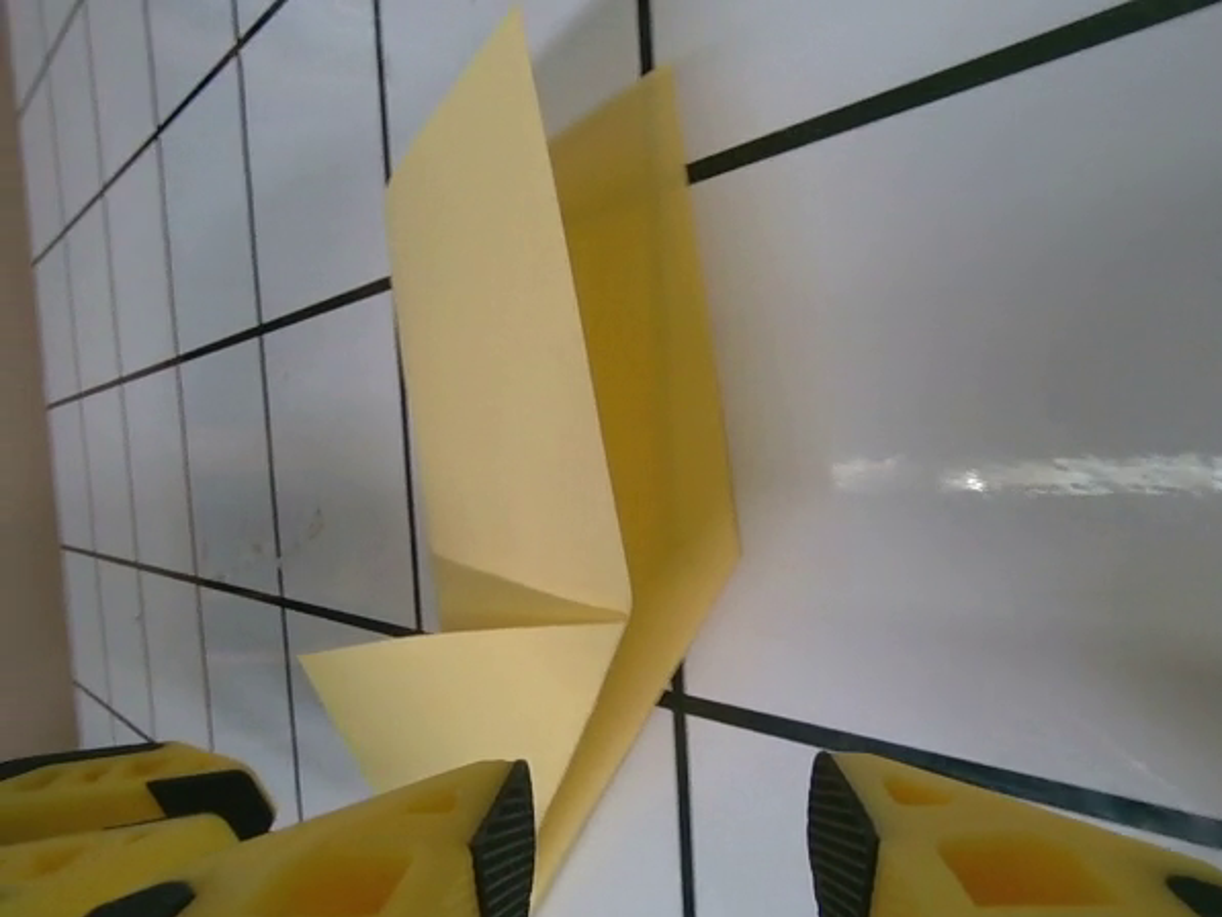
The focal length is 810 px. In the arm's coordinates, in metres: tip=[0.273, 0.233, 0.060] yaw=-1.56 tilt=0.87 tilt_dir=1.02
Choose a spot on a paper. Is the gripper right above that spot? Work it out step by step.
Paper: at (561, 643)
Going straight down, the gripper lands at: (892, 702)
Error right in the picture ≈ -0.049 m
Error up in the picture ≈ 0.008 m
Picture right, in the arm's axes = (cos(yaw), sin(yaw)) = (cos(-1.56), sin(-1.56)) = (0.011, -1.000)
Picture up, in the arm's axes = (-sin(yaw), cos(yaw)) = (1.000, 0.011)
Move = error right × picture right + error up × picture up = -0.049 × (0.011, -1.000) + 0.008 × (1.000, 0.011) = (0.007, 0.049) m
New position = tip + move = (0.273, 0.233) + (0.007, 0.049) = (0.280, 0.282) m
Length of the move = √(0.007² + 0.049²) = 0.049 m
Lined up (within 0.02 m)? 0.049 ≥ 0.02, so no
